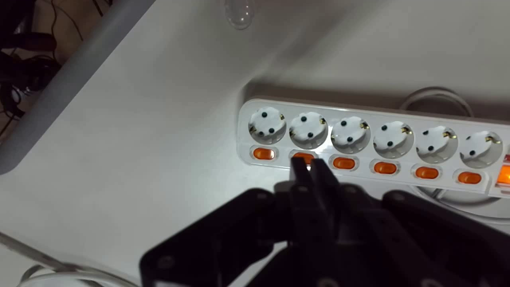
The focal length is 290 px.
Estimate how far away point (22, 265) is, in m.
0.402
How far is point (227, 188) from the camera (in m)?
0.364
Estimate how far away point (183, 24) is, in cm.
31.4
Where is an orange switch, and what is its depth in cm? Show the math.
Location: (425, 172)
Endpoints: (415, 171), (438, 175)
Size in pixels = sqrt((438 - 415)**2 + (175 - 171)**2) = 23 px
Physical size ~ 2.3 cm
Depth = focal length * physical size / size in pixels = 290 * 2.3 / 23 = 29.0 cm
